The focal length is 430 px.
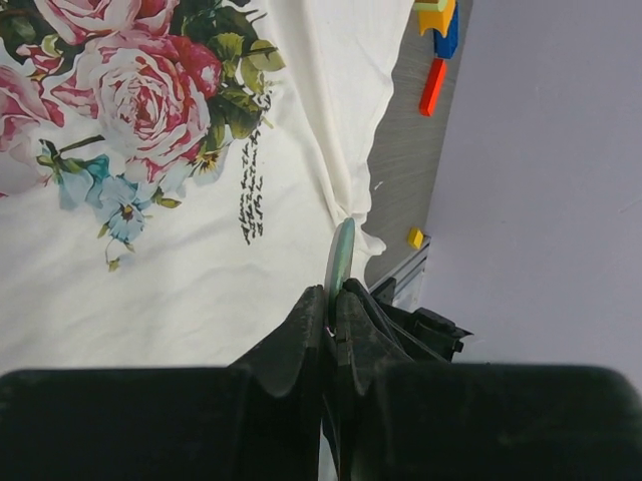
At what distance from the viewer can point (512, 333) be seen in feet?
2.729

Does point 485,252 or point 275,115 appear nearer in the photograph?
point 275,115

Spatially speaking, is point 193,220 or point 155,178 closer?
point 155,178

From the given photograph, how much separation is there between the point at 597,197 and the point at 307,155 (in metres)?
0.578

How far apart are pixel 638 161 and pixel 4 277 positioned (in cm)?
80.4

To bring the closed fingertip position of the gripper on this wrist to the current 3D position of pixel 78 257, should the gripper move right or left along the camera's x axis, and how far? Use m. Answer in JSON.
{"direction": "left", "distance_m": 0.119}

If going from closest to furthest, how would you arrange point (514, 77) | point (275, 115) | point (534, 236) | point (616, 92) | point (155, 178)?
1. point (155, 178)
2. point (275, 115)
3. point (616, 92)
4. point (514, 77)
5. point (534, 236)

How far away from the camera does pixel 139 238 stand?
242 mm

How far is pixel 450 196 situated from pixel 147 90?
0.685 m

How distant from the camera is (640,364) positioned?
2.397ft

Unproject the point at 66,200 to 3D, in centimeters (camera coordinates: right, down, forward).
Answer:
(-11.5, -1.8, 19.9)

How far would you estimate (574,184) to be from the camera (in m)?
0.712

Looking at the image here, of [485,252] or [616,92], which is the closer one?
[616,92]

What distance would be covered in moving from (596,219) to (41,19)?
0.787m

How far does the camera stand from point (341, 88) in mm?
392

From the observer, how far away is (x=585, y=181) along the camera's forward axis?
2.304ft

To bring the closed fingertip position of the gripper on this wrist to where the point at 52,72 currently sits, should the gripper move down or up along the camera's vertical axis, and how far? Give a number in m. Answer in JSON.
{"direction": "up", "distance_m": 0.088}

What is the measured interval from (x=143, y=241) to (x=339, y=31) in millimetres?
240

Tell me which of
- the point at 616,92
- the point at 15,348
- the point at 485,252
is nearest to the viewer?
the point at 15,348

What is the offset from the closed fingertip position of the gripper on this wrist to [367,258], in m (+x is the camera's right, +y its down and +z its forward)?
(0.058, 0.003, 0.398)

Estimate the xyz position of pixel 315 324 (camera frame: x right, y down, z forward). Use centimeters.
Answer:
(-0.1, 2.0, 10.5)

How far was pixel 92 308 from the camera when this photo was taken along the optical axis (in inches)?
8.95

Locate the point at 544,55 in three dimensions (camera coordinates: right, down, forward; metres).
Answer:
(0.361, -0.299, 0.685)

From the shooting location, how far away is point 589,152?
68.9 cm

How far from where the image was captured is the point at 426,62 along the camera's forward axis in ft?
1.895

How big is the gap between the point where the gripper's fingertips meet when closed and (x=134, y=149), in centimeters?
13.6

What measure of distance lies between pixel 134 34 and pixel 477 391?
0.745 feet
